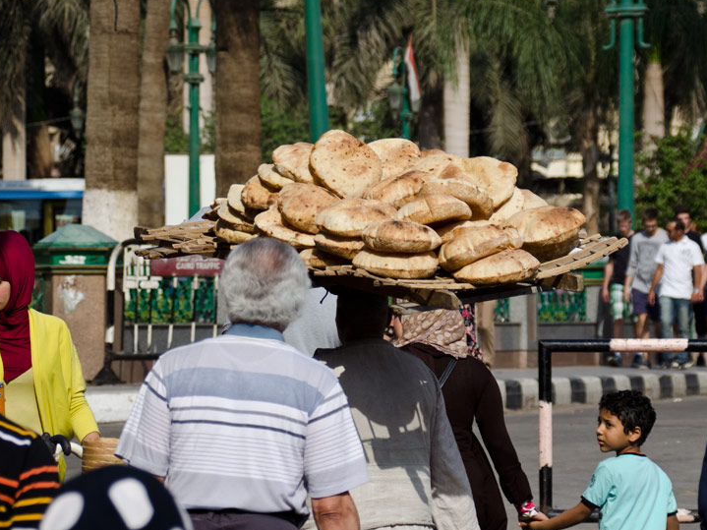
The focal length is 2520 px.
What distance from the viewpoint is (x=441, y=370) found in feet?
32.5

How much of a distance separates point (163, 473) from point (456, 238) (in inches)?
52.7

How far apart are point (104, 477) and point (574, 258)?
4.14 meters

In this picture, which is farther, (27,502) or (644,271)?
(644,271)

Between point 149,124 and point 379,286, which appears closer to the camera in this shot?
point 379,286

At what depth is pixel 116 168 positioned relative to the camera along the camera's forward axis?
3006cm

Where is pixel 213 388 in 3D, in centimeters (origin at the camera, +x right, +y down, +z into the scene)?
(-34, 30, 617)

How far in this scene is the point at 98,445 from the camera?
775cm

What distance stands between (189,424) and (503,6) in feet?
190

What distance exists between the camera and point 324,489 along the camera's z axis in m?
6.28

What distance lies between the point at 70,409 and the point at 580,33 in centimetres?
5478

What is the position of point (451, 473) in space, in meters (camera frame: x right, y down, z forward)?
(0.31, 0.66, 7.96)

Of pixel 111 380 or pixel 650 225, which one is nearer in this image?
pixel 111 380

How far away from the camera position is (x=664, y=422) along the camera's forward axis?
24084 millimetres

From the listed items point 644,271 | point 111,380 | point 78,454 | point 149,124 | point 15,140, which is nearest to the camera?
point 78,454

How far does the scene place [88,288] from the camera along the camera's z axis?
89.7 feet

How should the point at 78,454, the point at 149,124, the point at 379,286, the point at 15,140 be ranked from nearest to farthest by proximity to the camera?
the point at 379,286 < the point at 78,454 < the point at 149,124 < the point at 15,140

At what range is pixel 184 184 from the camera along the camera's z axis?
6412 cm

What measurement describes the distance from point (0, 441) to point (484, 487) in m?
5.24

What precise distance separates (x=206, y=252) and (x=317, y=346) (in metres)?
1.05

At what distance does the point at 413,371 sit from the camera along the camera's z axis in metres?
7.76

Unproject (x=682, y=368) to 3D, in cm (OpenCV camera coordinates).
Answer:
(412, 129, 3156)

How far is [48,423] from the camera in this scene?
8823 millimetres
